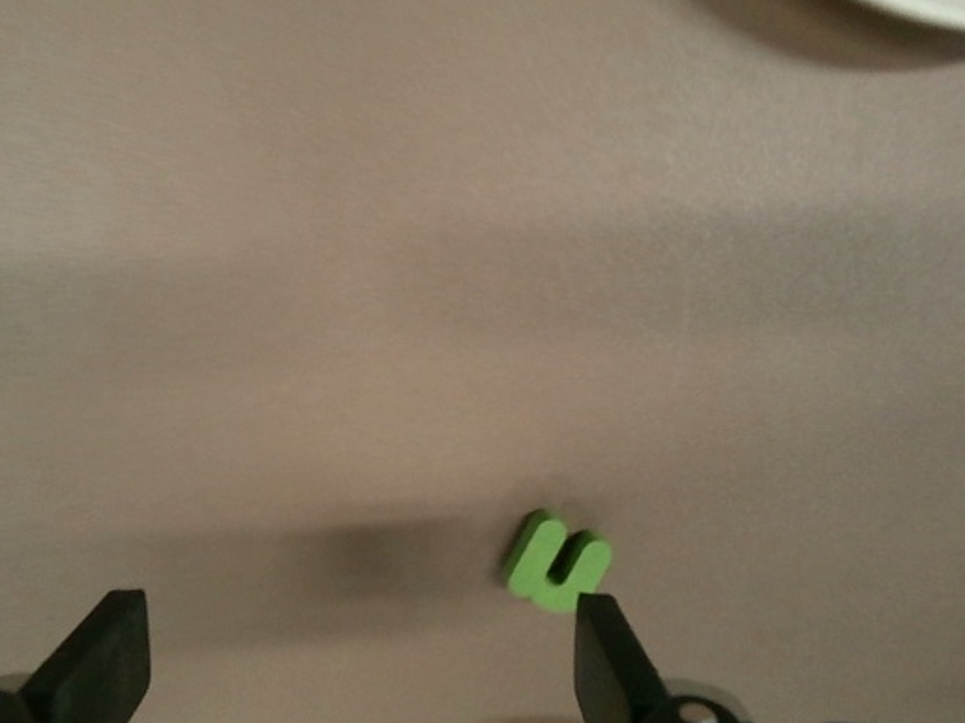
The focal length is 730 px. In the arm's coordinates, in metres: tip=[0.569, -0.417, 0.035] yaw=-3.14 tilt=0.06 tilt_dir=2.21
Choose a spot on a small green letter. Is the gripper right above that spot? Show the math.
Small green letter: pixel (559, 560)
Going straight down, the gripper lands at: (365, 562)
Error right in the image ≈ 0.055 m
Error up in the image ≈ 0.000 m
Image right, in the arm's axes = (cos(yaw), sin(yaw)) = (cos(-3.14), sin(-3.14)) = (-1.000, -0.002)
Image up, in the arm's axes = (-sin(yaw), cos(yaw)) = (0.002, -1.000)
Move = error right × image right + error up × image up = 0.055 × (-1.000, -0.002) + 0.000 × (0.002, -1.000) = (-0.055, 0.000) m
New position = tip + move = (0.569, -0.417) + (-0.055, 0.000) = (0.514, -0.417) m
Distance to move = √((-0.055)² + 0.000²) = 0.055 m
Lined up (within 0.02 m)? 0.055 ≥ 0.02, so no
